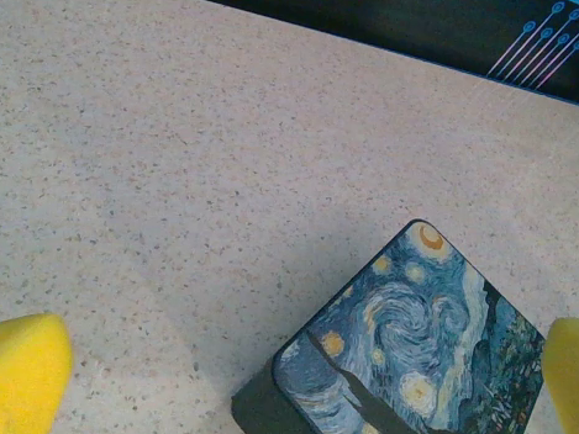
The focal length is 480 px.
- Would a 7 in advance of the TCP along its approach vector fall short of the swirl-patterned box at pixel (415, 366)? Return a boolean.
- False
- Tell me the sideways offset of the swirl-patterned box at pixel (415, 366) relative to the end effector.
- 2.5 in right
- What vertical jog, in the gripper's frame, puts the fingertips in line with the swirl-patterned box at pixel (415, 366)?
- 6.0 in down
